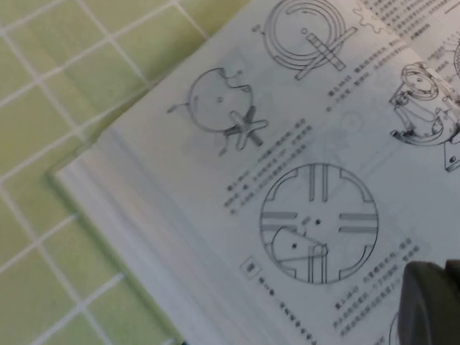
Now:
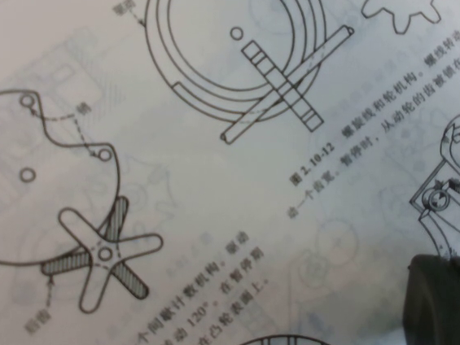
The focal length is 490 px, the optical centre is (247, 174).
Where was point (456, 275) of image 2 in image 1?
on the gripper
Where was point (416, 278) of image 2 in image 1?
on the gripper
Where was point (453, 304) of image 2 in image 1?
on the gripper
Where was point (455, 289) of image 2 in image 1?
on the gripper
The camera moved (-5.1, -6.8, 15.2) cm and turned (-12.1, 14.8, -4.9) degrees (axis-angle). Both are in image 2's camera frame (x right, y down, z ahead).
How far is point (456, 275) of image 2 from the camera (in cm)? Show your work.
Match in image 1: it moves with the camera, so can't triangulate
Depth ≈ 10.3 cm
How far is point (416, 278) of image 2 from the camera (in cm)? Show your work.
Match in image 1: it moves with the camera, so can't triangulate
Depth ≈ 10.1 cm
